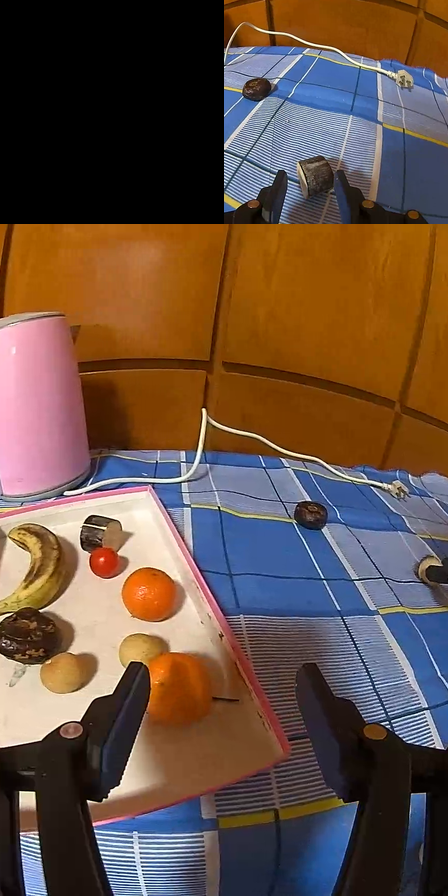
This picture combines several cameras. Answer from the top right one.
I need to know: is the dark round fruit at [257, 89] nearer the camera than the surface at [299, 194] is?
No.

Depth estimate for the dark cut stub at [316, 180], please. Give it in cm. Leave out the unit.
11.2

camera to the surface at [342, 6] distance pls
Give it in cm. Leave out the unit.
32.0

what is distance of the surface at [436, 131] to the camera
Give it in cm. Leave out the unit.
21.1

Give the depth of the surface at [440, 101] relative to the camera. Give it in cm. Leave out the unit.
28.0

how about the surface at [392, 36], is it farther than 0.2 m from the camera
Yes.

